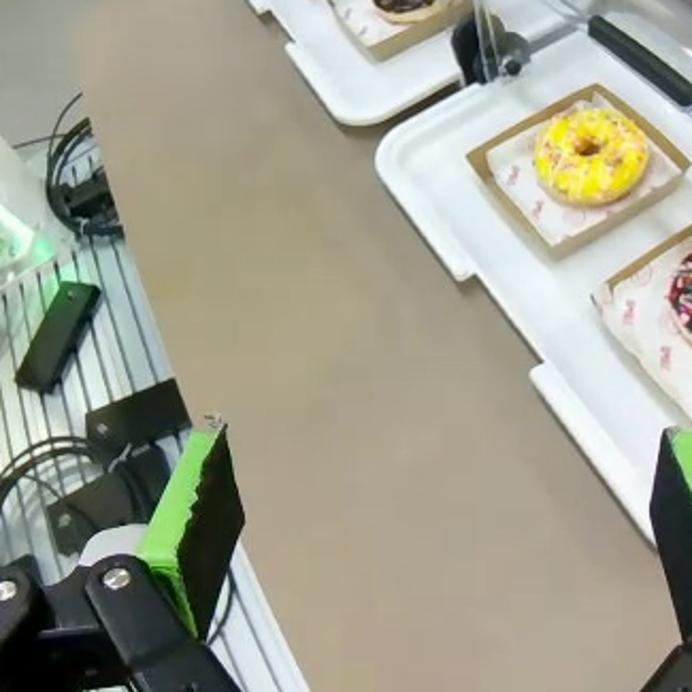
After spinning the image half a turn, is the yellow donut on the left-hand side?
yes
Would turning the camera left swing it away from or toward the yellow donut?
away from
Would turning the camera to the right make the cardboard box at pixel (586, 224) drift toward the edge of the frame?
no
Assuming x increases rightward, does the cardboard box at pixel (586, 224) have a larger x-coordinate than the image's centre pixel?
yes
